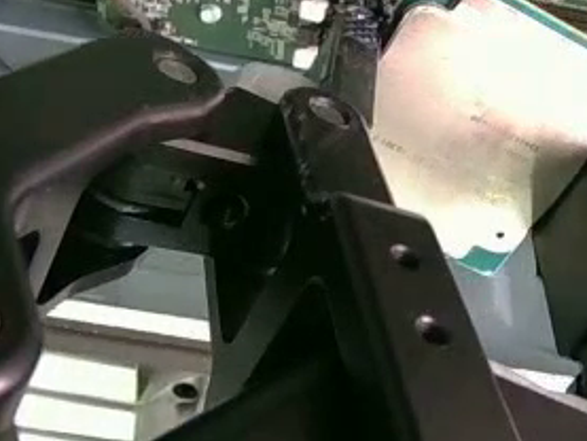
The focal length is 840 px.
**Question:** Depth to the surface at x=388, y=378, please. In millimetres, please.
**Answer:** The depth is 73 millimetres.

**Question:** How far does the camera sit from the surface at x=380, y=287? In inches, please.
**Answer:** Roughly 3.2 inches.

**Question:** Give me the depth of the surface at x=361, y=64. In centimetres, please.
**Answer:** That's 13.6 centimetres.

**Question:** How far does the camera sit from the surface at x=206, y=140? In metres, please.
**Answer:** 0.110 metres.

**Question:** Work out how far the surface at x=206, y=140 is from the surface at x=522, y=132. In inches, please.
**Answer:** It comes to 2.4 inches.

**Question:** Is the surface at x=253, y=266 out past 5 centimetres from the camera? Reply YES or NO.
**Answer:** YES

